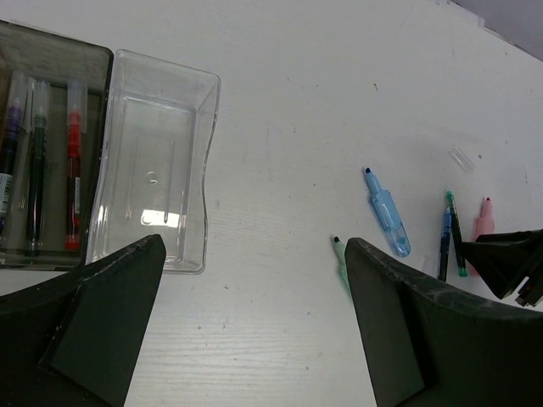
(1) Tell me the distance from the viewpoint to the grey box at x=51, y=153.
Solution: 0.270 m
(2) Tell me how far into the scene the spot at pixel x=209, y=194 sits, measured from the camera.
Solution: 0.323 m
(3) How much extra distance from the camera does the spot at pixel x=430, y=28 have compared with the spot at pixel x=315, y=100?
Solution: 0.095 m
(4) Please determine how far apart the grey box at x=51, y=153 and the spot at pixel x=501, y=176 are.
Solution: 0.587 m
